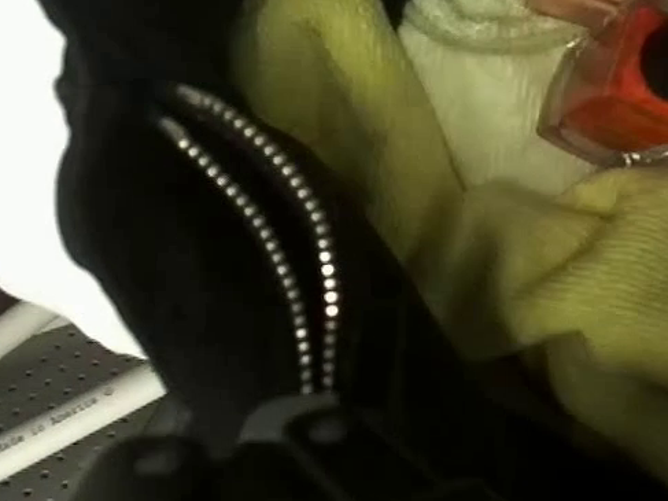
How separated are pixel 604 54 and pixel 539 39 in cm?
3.3

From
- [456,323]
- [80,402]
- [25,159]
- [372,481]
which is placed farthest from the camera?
[80,402]

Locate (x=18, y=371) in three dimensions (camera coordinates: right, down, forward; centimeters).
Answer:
(-29.9, 11.5, 101.0)

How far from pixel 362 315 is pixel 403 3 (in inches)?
4.64

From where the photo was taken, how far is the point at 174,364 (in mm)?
181

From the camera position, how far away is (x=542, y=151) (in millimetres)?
247

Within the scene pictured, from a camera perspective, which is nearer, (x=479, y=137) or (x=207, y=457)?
(x=207, y=457)

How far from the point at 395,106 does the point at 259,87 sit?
33 millimetres

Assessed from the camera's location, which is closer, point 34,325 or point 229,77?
point 229,77

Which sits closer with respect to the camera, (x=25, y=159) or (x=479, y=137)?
(x=479, y=137)

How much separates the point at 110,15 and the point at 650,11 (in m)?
0.108

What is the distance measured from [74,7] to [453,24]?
109 millimetres

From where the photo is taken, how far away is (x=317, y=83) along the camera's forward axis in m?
0.245

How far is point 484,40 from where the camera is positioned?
245 millimetres

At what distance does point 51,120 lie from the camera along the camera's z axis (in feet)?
1.258

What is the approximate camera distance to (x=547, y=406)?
24.6cm

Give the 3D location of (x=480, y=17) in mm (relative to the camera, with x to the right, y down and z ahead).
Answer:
(36, -58, 245)

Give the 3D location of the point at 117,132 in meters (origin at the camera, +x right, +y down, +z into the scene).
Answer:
(-0.036, -0.020, 0.176)

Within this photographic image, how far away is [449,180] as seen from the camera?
0.248 meters

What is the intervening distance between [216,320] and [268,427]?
0.061 metres

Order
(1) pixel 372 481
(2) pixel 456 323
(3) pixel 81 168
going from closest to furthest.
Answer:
(1) pixel 372 481
(3) pixel 81 168
(2) pixel 456 323

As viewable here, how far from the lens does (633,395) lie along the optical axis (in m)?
0.231

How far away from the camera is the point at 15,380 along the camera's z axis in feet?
3.288
